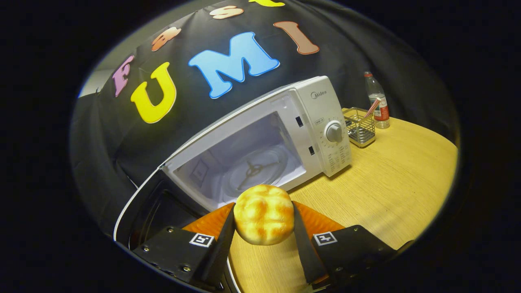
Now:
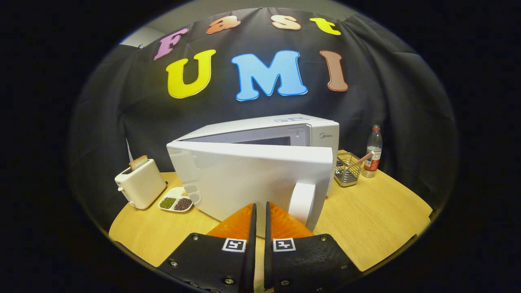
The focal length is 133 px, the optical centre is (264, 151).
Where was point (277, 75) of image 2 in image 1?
[241, 59]
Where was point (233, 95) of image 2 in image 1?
[207, 96]
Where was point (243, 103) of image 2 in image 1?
[220, 99]
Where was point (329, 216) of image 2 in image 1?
[362, 189]
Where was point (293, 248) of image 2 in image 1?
on the gripper
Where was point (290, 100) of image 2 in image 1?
[266, 78]
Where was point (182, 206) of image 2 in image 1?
hidden
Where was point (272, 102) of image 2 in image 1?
[248, 86]
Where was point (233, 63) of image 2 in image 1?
[192, 65]
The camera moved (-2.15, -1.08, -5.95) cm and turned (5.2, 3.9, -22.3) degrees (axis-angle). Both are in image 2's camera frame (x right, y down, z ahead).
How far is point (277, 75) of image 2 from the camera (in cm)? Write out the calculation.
Match in image 1: (241, 59)
Lens distortion: too large to triangulate
Depth ≈ 53.3 cm
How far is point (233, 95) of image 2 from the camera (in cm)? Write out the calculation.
Match in image 1: (207, 96)
Lens distortion: too large to triangulate
Depth ≈ 56.7 cm
